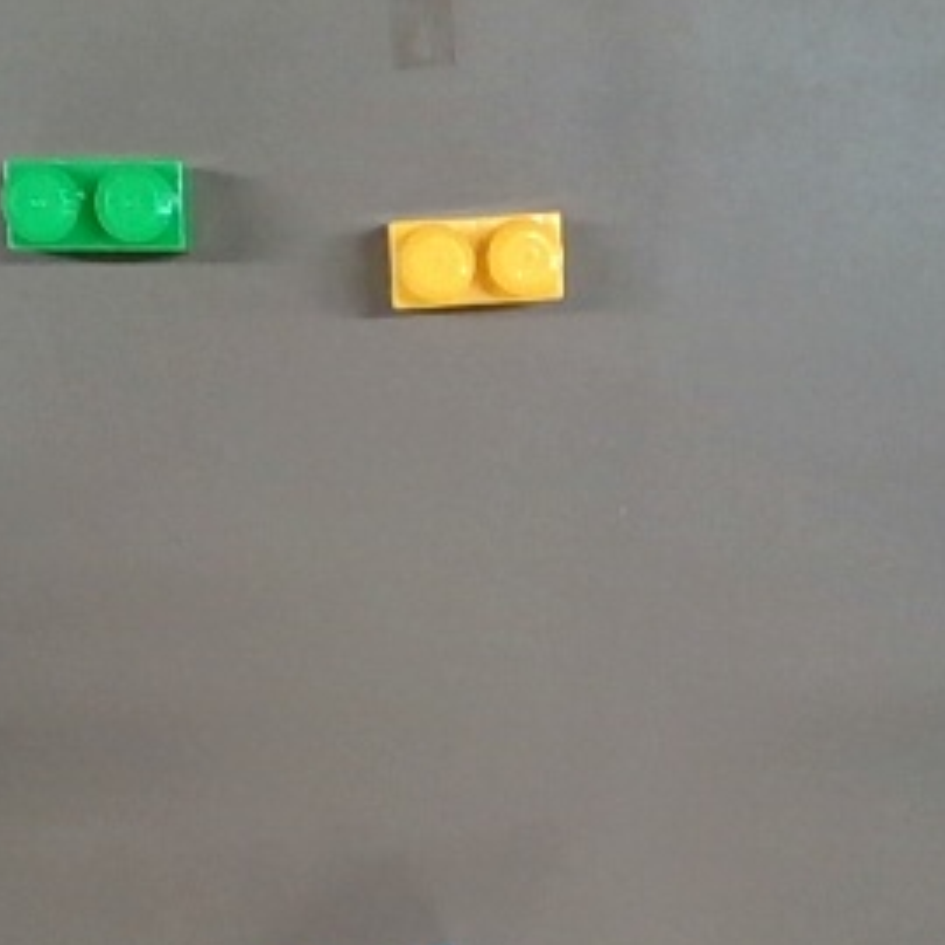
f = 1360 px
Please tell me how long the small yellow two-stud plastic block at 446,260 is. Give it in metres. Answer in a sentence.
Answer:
From one end to the other, the small yellow two-stud plastic block at 446,260 is roughly 0.060 metres.
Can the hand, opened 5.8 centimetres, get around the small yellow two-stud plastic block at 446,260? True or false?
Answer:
True.
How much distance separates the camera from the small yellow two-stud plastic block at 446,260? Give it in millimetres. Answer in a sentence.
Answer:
The small yellow two-stud plastic block at 446,260 is at a depth of 481 millimetres.
